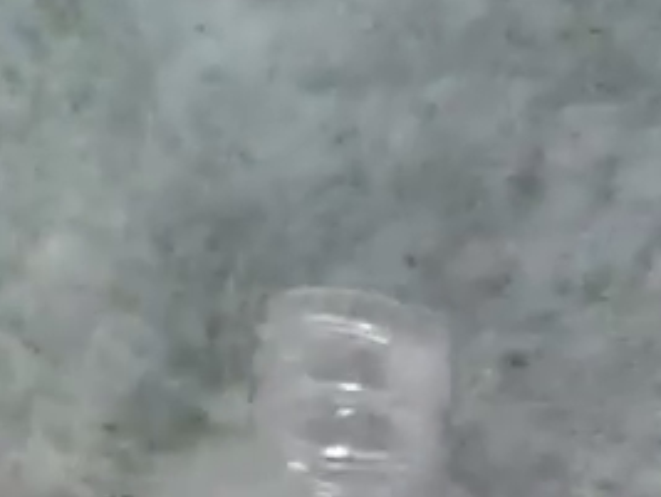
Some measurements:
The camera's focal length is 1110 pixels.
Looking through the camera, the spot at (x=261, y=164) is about 14.7 centimeters away.
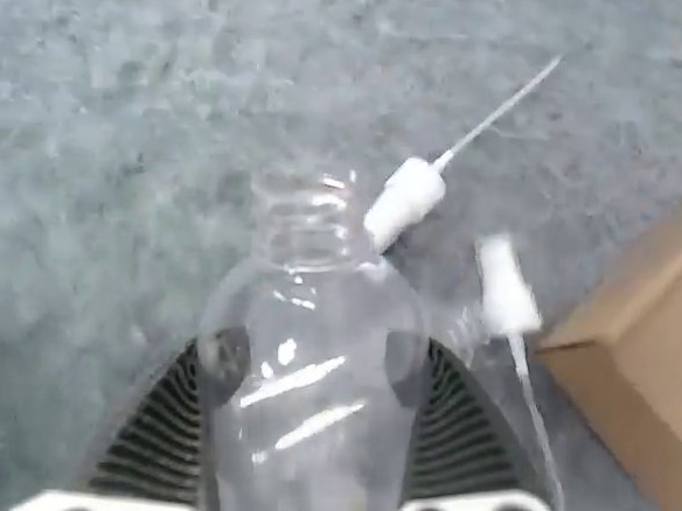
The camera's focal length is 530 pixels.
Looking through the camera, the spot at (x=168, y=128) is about 23.8 centimeters away.
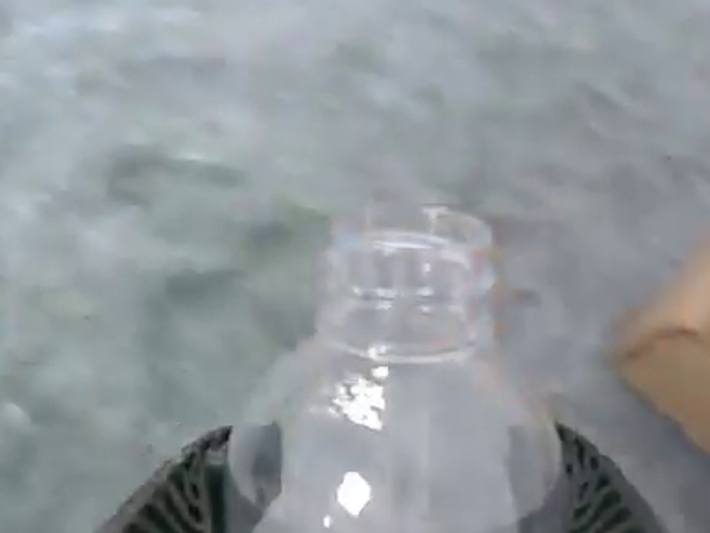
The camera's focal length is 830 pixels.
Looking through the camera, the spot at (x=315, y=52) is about 27.0 centimeters away.
